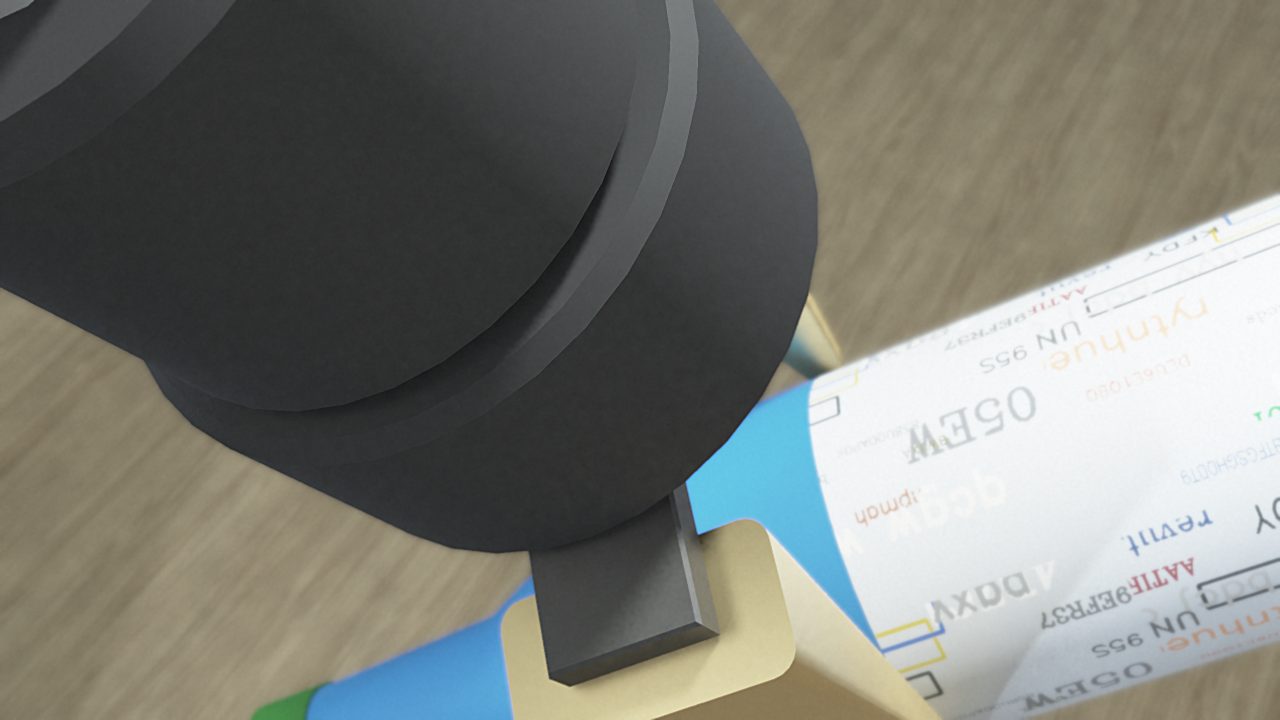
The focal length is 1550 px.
* **the spot at pixel (1161, 290) minus the spot at pixel (681, 19) depth:** 5 in.
* **shallower of the spot at pixel (601, 270) and the spot at pixel (1004, 494):** The spot at pixel (601, 270).
* **range delta the spot at pixel (924, 610) minus the spot at pixel (567, 668):** 4 in.
* **depth of the spot at pixel (1227, 663):** 63 in.
* **the spot at pixel (1004, 494) / the spot at pixel (601, 270) distance:** 6 in.
* **dist the spot at pixel (681, 19) to the spot at pixel (567, 668):** 3 in.
* **spatial distance the spot at pixel (924, 610) to the spot at pixel (1227, 663):** 58 in.
